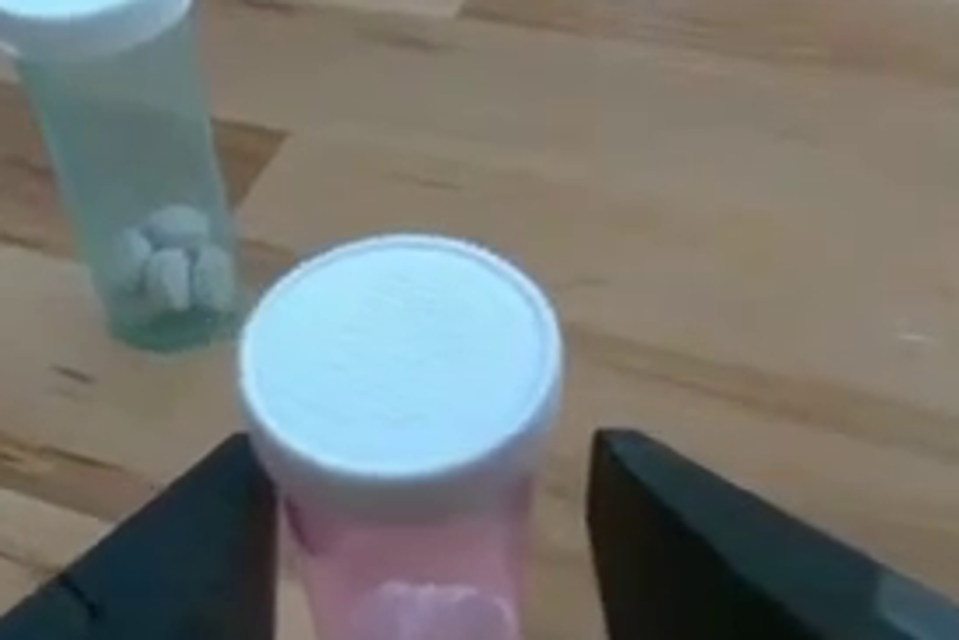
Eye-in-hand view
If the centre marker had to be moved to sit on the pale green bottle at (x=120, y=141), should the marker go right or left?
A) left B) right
A) left
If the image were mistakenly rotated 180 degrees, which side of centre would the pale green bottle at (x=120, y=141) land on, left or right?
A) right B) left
A) right
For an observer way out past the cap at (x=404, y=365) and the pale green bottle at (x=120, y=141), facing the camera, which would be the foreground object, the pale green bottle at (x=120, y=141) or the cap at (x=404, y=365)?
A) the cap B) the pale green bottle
B) the pale green bottle
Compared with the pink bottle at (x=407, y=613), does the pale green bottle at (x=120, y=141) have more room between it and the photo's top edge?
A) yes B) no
B) no
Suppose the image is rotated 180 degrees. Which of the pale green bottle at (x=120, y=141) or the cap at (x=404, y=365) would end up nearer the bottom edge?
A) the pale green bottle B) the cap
A) the pale green bottle
